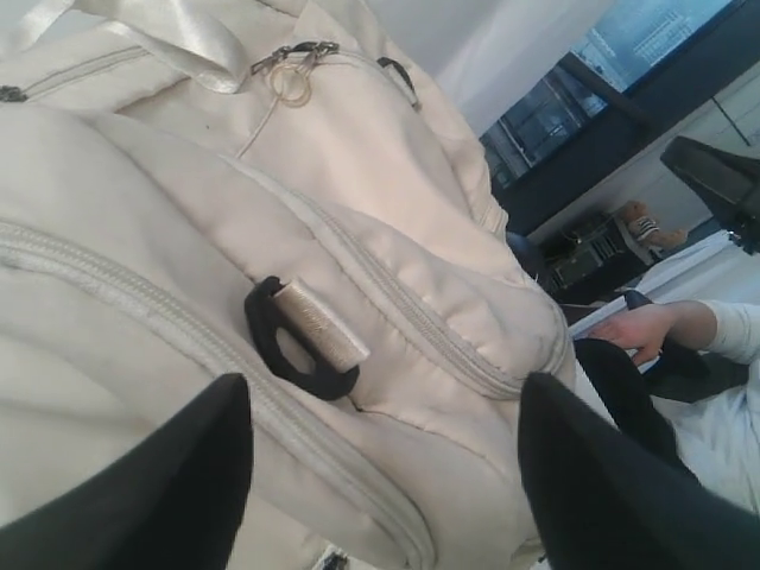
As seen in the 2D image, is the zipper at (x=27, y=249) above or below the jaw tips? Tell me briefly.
The zipper at (x=27, y=249) appears above the jaw tips in the 2D image.
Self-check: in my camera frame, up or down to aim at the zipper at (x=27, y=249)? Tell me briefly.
Up.
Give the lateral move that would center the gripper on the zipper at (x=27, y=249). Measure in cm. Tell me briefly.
Best guess: 9.2 centimetres to the left.
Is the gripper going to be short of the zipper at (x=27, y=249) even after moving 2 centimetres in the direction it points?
Yes.
